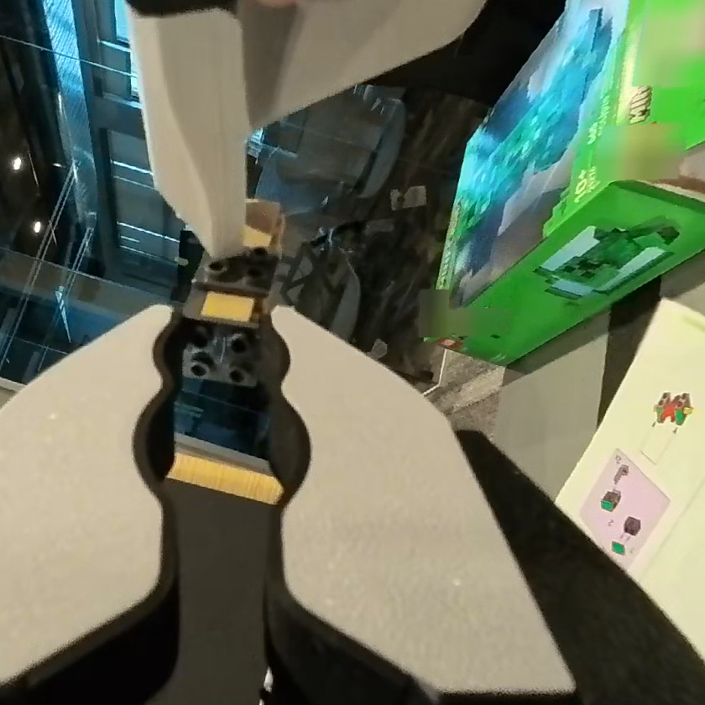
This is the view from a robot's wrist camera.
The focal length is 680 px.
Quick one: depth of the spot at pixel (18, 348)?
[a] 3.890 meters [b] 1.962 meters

[a]

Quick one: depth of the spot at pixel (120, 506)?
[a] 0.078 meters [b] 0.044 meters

[a]

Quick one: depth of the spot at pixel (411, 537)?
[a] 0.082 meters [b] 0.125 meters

[a]

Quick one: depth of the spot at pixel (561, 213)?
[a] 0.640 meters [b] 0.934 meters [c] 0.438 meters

[c]

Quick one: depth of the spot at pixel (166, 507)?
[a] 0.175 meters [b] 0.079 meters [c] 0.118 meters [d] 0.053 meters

[b]

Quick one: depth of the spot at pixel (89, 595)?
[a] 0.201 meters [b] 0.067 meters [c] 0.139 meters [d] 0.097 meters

[b]

